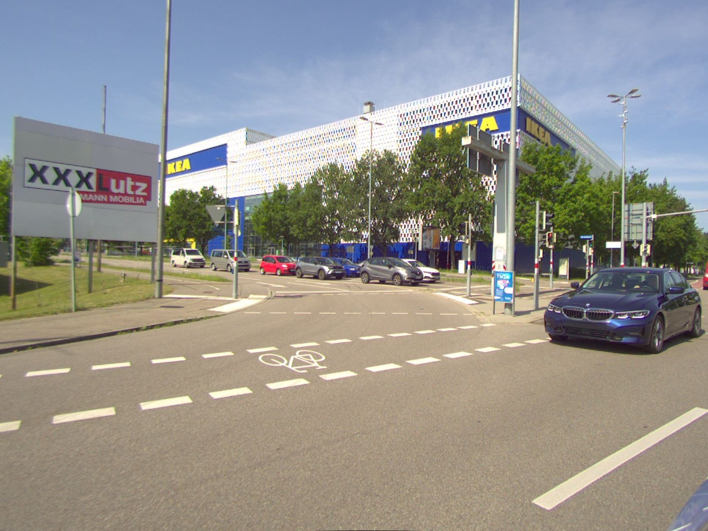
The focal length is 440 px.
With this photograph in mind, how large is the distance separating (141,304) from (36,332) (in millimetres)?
4417

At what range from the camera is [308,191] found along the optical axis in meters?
69.1

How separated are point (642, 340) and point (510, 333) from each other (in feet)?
8.37

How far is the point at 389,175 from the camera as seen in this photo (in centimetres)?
6277

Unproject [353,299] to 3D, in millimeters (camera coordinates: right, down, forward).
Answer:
(-9, 1233, 16467)

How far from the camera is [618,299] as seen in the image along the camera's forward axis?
732 centimetres

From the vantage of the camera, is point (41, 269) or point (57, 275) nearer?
point (57, 275)

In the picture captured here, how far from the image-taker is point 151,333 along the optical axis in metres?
8.73

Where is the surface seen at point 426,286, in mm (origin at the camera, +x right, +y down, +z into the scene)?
(4069, 1105, 24380)

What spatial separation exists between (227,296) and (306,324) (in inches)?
282

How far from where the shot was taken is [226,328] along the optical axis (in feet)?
30.8

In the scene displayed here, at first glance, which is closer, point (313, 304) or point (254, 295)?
point (313, 304)

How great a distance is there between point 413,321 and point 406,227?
225ft

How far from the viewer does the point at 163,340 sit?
812cm

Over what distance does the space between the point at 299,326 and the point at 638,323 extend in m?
6.52

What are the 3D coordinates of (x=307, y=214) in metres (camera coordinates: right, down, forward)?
(-7.41, -8.02, 71.72)

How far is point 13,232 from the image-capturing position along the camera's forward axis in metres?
16.4

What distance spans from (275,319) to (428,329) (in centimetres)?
387

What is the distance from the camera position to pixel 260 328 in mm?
9477

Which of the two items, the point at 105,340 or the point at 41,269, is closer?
the point at 105,340

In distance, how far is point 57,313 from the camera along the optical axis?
10.7m

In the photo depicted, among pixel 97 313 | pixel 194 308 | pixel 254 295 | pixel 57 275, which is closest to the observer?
pixel 97 313

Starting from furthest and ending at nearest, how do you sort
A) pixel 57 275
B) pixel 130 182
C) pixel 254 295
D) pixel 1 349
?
pixel 57 275, pixel 130 182, pixel 254 295, pixel 1 349
